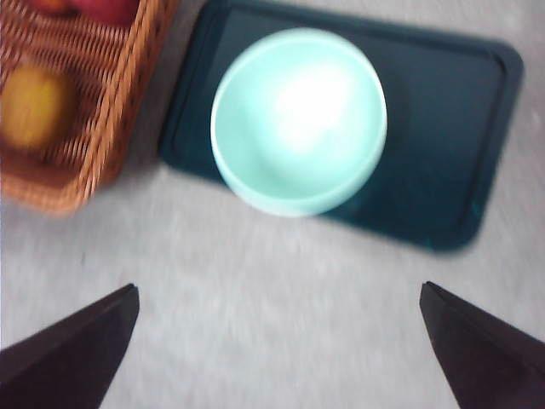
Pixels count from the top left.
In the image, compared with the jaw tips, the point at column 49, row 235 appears higher.
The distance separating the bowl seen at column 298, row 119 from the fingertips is 0.215 m.
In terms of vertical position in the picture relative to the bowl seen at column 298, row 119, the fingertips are further down.
